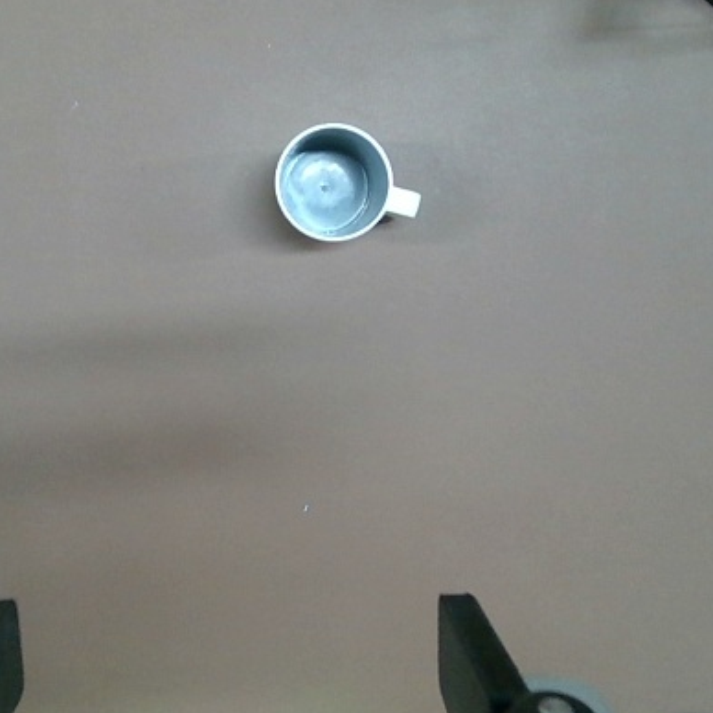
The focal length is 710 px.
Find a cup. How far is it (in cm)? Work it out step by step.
Pixel: (335, 175)
Edge pixels: (297, 136), (370, 228)
Apparent span = √((370 − 297)² + (228 − 136)²) = 117 px
True span ≈ 9.0 cm
Depth = focal length × true span / apparent span = 710 × 9.0 / 117 = 54.6 cm
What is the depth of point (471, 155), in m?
0.59
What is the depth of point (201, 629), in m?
0.67
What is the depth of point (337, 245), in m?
0.60
